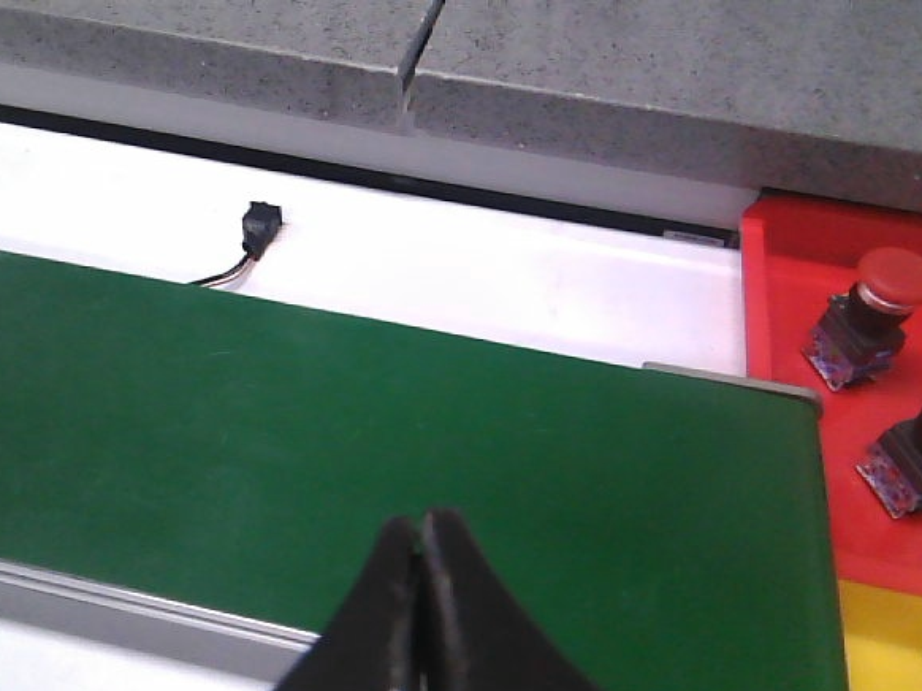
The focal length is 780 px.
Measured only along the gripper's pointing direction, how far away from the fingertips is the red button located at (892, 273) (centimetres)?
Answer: 28.0 cm
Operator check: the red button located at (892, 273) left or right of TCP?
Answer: right
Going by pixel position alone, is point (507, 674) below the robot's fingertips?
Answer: yes
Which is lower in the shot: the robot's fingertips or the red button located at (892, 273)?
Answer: the robot's fingertips
